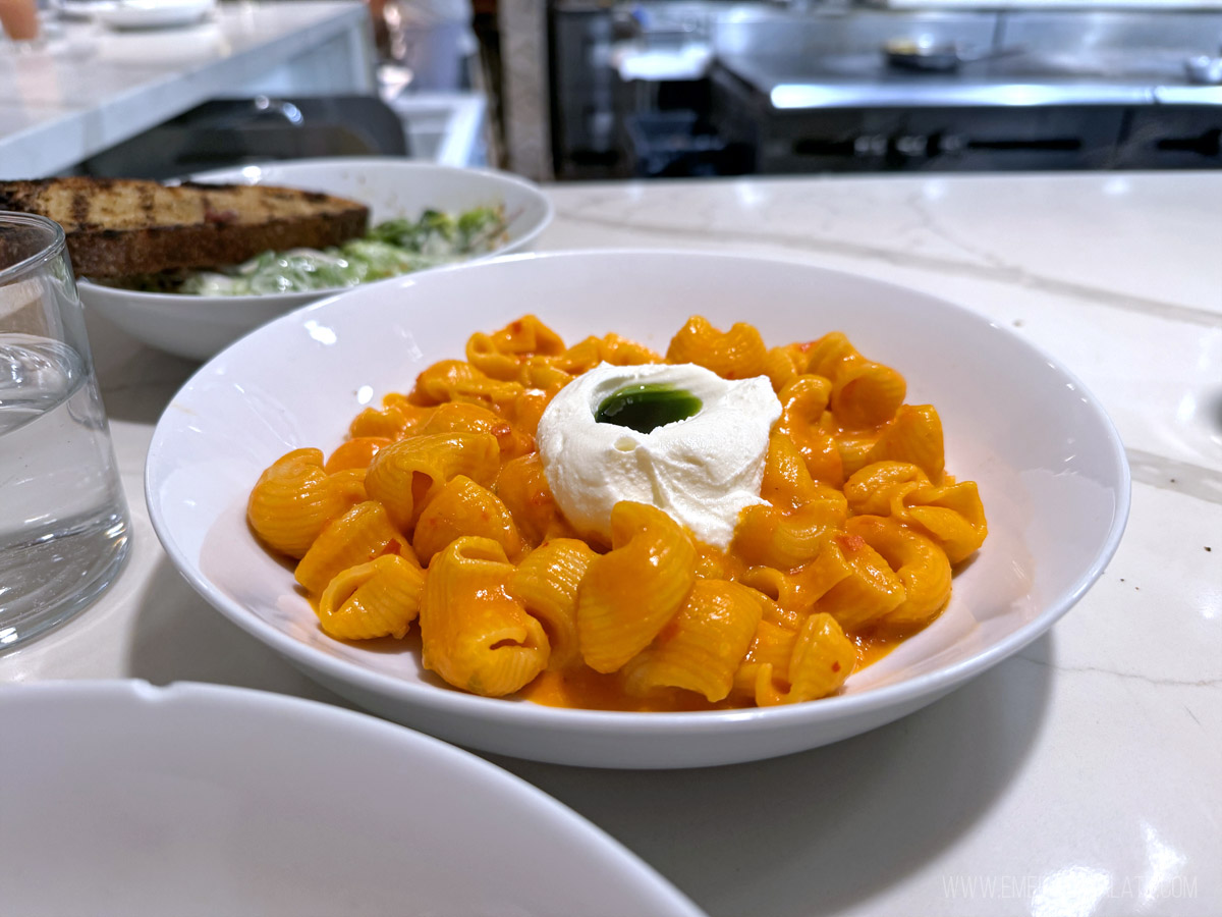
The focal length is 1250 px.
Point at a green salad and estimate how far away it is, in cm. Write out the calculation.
Position in the image: (344, 259)
Edges: (124, 285), (502, 230)
Span in pixels = √((502 − 124)² + (285 − 230)²) = 382 px
Physical span ≈ 14.7 cm
Depth = focal length × physical span ÷ span in pixels = 1250 × 14.7 ÷ 382 = 48.1 cm
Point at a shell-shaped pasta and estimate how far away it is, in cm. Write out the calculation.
Position in the image: (633, 586)
Edges: (595, 670), (664, 513)
Span in pixels = √((664 − 595)² + (670 − 513)²) = 171 px
Physical span ≈ 3.8 cm
Depth = focal length × physical span ÷ span in pixels = 1250 × 3.8 ÷ 171 = 27.8 cm
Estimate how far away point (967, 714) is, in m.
0.29
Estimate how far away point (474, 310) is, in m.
0.42
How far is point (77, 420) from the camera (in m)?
0.31
